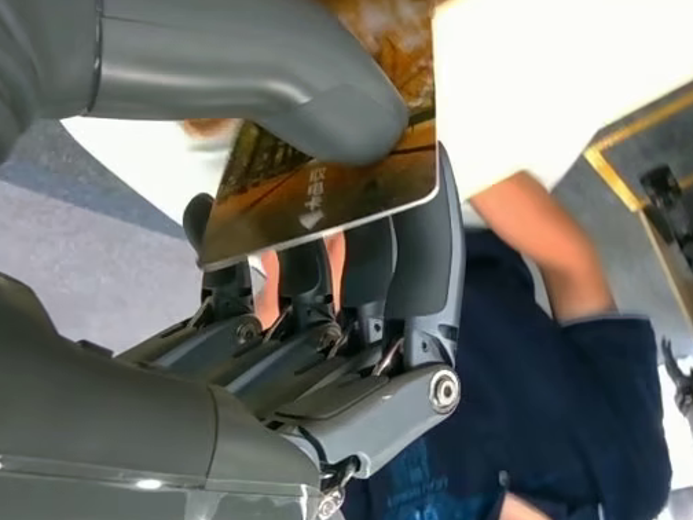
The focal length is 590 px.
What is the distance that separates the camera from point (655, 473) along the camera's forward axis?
666mm

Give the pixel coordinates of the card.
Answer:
(323, 180)

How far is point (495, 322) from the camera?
2.496ft

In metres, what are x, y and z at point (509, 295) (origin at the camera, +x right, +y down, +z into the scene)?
(0.222, 0.048, 0.787)

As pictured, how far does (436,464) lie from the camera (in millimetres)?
713

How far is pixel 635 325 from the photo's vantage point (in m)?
0.74

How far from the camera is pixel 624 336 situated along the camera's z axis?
0.73 metres

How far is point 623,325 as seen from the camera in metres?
0.74

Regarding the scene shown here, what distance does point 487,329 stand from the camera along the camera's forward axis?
29.86 inches

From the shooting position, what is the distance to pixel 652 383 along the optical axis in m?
0.71
